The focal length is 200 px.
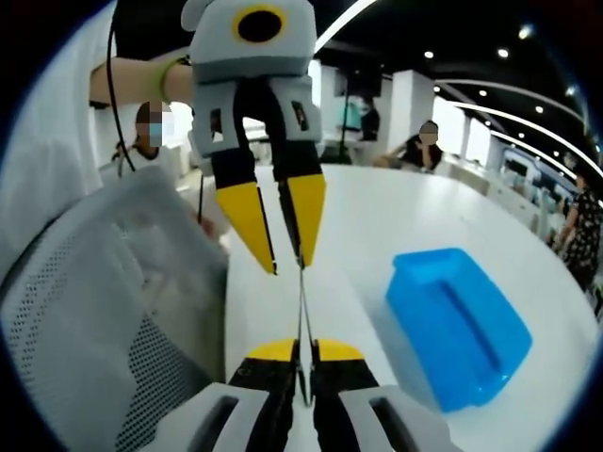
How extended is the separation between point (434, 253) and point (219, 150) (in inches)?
9.42

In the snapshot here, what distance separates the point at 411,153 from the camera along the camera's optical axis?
164.2cm

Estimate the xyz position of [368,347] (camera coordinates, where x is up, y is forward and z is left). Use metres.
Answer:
(-0.099, 0.160, -0.060)

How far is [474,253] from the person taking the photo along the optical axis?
291 millimetres

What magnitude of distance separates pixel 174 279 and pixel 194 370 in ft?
0.31

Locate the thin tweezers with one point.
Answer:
[301, 312]

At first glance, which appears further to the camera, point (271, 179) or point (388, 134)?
point (388, 134)

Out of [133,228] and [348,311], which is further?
[348,311]

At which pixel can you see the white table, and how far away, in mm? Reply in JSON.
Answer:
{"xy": [377, 227], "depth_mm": 347}

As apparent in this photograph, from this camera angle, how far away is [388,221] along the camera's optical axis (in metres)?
0.37

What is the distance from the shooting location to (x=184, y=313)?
0.544 feet

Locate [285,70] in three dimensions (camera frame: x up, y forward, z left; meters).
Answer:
(0.112, 0.095, 0.012)

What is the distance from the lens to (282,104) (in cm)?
10.1

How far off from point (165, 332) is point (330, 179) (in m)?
0.56

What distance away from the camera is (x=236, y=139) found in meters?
0.09

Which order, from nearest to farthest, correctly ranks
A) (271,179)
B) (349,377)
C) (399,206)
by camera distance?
1. (349,377)
2. (399,206)
3. (271,179)

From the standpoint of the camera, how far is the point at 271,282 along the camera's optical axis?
226 mm

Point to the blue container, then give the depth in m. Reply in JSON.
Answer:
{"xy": [462, 325], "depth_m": 0.165}

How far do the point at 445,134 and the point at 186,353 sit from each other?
566.2cm

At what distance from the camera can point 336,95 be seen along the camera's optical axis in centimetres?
162.5
